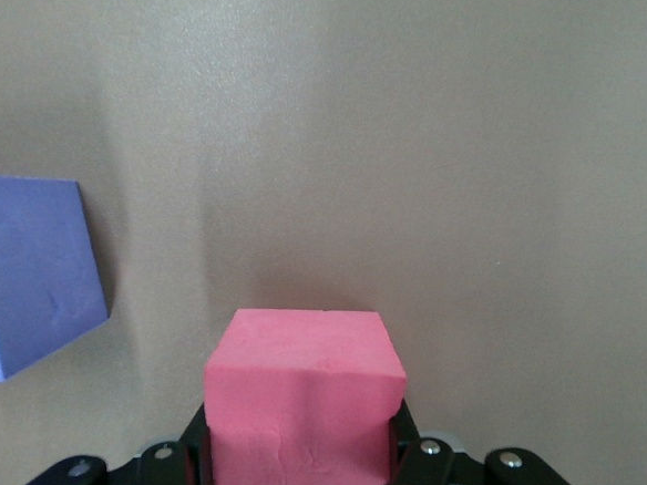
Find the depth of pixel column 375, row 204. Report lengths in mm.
Pixel column 375, row 204 sits about 177 mm away.

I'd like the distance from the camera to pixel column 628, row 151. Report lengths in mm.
The depth is 175 mm.

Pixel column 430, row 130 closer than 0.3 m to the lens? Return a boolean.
true

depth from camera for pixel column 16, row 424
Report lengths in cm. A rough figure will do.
18 cm, roughly.

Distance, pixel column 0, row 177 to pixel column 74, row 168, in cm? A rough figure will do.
Estimated: 4 cm.

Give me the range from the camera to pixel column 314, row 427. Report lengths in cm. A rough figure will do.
13 cm, roughly.

